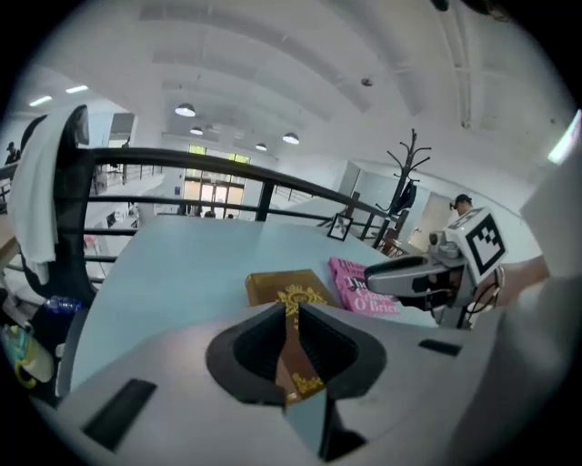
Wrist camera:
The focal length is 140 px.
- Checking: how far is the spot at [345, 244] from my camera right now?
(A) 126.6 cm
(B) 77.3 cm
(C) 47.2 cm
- B
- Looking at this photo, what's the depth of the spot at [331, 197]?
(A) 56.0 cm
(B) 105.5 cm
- B
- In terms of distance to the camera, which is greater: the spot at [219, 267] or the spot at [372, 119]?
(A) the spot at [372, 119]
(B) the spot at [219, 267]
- A
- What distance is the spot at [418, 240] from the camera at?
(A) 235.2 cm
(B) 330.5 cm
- B
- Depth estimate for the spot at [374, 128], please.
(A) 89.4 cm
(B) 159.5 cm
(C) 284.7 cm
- C
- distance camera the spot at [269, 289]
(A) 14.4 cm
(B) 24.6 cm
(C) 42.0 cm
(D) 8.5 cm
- B
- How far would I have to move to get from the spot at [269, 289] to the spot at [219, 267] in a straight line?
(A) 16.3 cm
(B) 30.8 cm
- A
